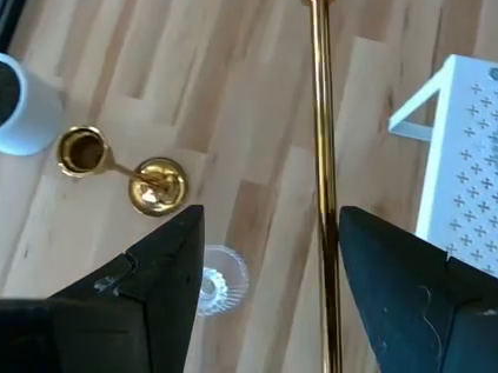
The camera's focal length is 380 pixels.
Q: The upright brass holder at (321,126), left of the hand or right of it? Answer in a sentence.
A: With respect to the fingers, the upright brass holder at (321,126) is located on the right.
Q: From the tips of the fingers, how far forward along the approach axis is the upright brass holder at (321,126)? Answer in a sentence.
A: To be level with the upright brass holder at (321,126), the gripper must still advance 1.4 cm.
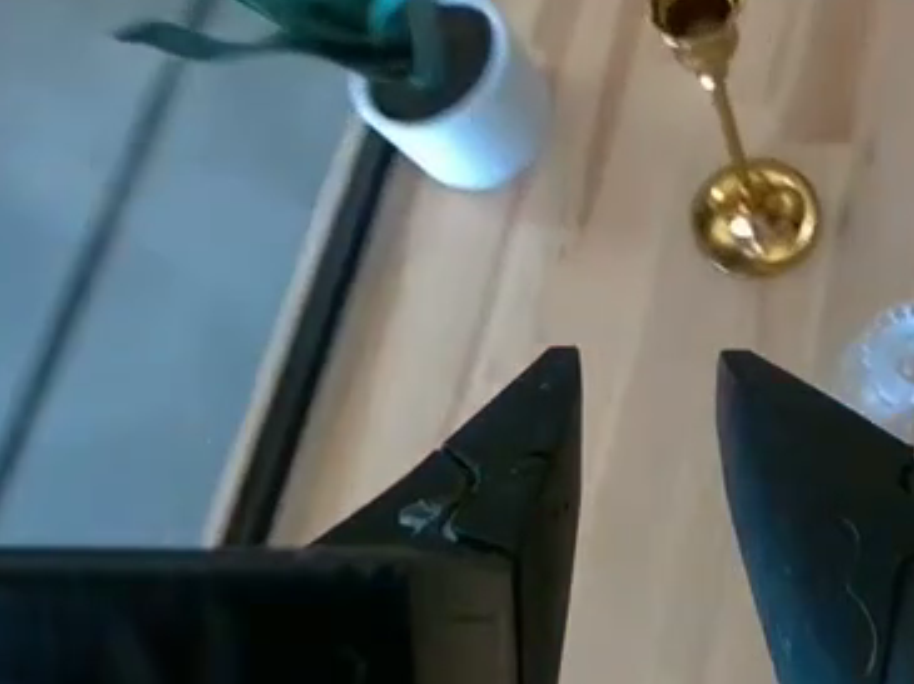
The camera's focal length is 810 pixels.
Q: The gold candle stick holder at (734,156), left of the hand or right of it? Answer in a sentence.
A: With respect to the fingers, the gold candle stick holder at (734,156) is located on the right.
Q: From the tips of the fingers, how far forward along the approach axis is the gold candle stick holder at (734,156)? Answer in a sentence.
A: To be level with the gold candle stick holder at (734,156), the gripper must still advance 26.1 cm.
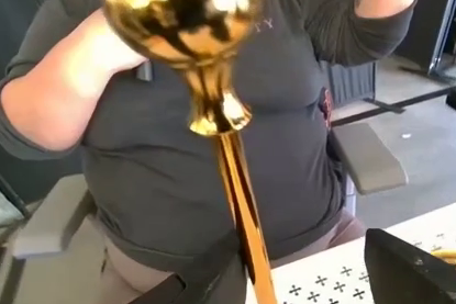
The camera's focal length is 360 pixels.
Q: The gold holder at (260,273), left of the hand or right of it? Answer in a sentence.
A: With respect to the fingers, the gold holder at (260,273) is located on the left.
